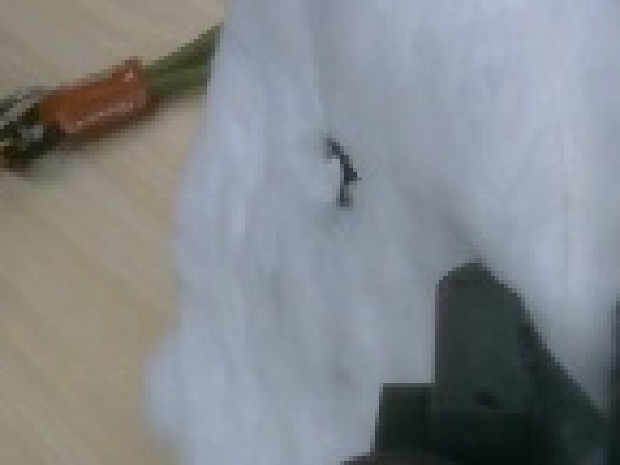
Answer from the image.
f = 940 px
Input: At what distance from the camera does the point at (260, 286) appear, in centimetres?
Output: 17.7 cm
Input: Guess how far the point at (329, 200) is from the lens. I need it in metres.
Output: 0.155 m
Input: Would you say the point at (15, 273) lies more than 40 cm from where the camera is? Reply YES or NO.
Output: NO
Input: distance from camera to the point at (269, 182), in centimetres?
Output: 17.4 cm
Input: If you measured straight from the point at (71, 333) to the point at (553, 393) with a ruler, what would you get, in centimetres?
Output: 24.7 cm
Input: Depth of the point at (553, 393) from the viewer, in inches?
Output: 3.6 in
